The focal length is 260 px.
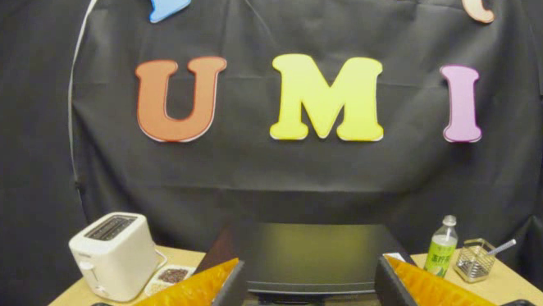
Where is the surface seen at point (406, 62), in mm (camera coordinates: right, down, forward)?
(433, -350, 741)

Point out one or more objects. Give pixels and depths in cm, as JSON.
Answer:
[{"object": "toaster oven", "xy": [305, 282], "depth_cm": 30.4}]

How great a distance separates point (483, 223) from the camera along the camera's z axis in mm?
695

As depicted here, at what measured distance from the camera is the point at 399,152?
73.4 centimetres

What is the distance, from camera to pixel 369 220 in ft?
2.449

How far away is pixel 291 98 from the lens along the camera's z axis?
777mm

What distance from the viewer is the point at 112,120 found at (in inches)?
30.04

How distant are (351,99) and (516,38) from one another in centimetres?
88.7

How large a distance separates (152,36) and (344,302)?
99.9cm

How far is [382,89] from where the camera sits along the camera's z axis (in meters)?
0.753

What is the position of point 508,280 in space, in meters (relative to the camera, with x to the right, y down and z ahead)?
(0.570, 0.372, 0.368)

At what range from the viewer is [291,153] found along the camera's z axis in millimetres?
773

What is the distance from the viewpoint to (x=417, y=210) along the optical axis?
2.394ft

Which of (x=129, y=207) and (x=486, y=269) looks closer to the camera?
(x=486, y=269)

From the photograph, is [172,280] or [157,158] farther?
[157,158]

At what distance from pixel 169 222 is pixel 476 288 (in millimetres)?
897

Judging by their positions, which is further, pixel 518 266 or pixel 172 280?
pixel 518 266

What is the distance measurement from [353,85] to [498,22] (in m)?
0.803
